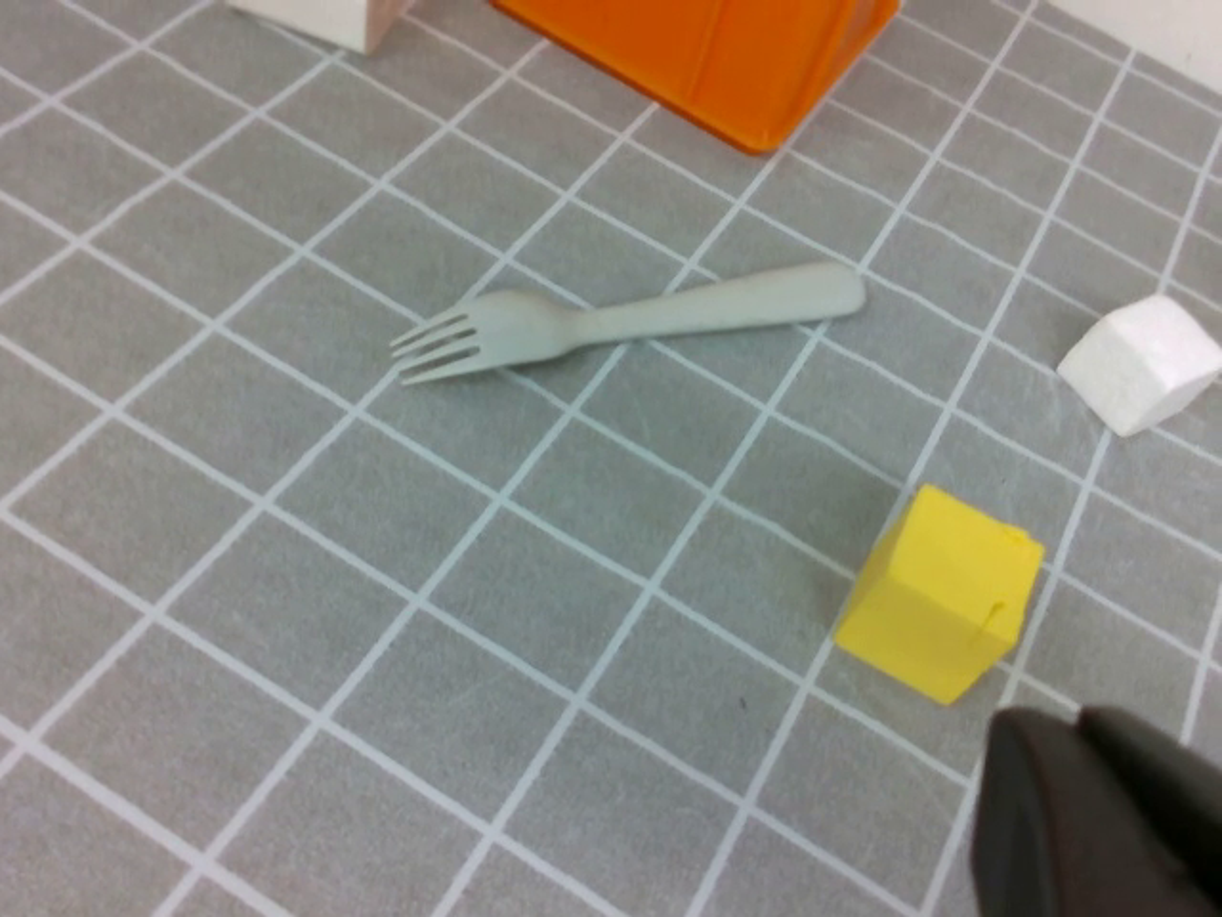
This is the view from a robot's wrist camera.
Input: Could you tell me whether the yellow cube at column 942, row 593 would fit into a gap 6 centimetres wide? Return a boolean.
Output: true
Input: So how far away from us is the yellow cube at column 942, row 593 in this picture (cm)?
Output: 28.4 centimetres
